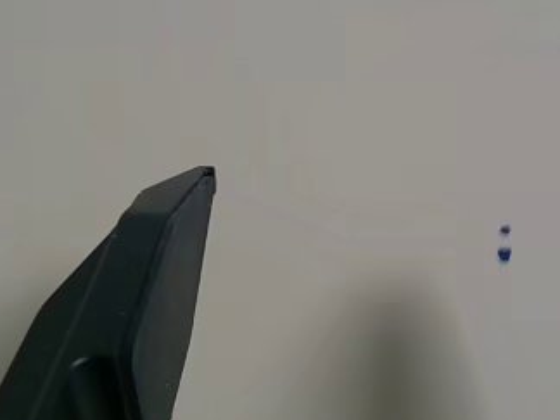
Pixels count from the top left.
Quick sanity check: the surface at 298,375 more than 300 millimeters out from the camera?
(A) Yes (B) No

(B)

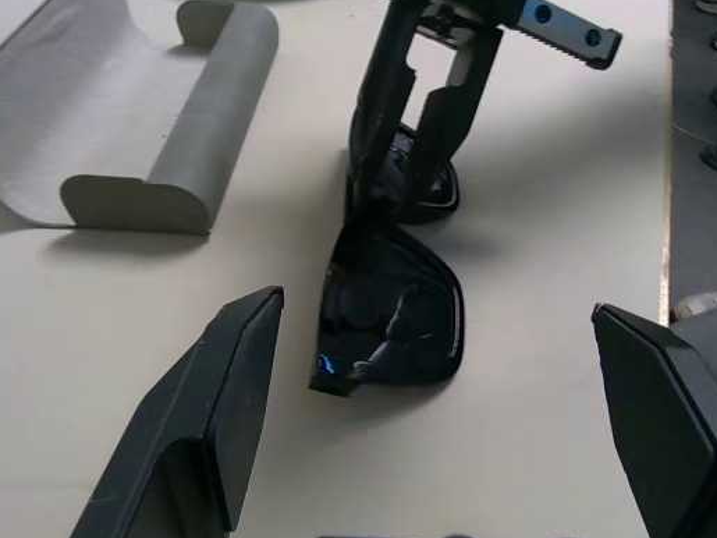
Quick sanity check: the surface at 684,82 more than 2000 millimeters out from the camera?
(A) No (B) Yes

(A)

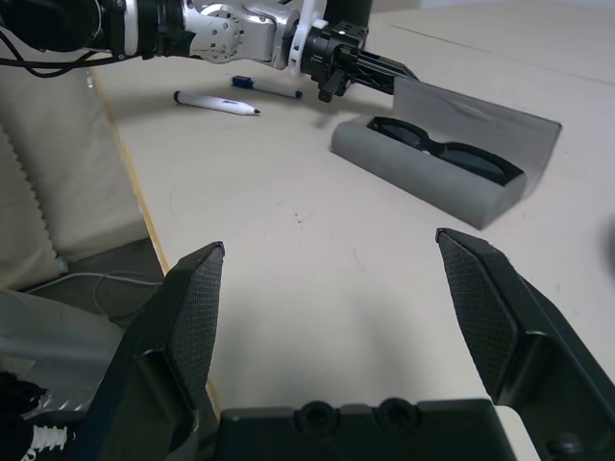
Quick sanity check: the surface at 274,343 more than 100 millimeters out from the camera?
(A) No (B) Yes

(B)

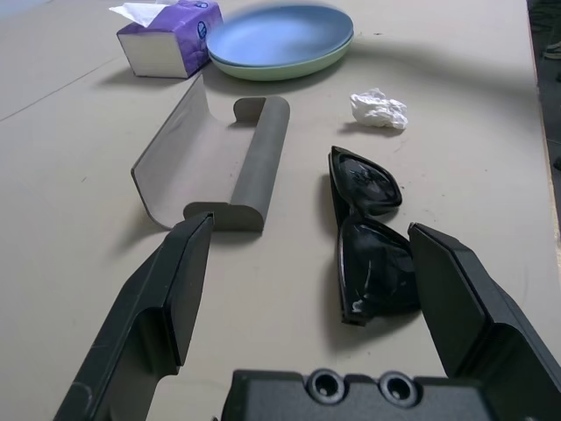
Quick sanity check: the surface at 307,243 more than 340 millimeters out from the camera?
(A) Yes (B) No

(B)

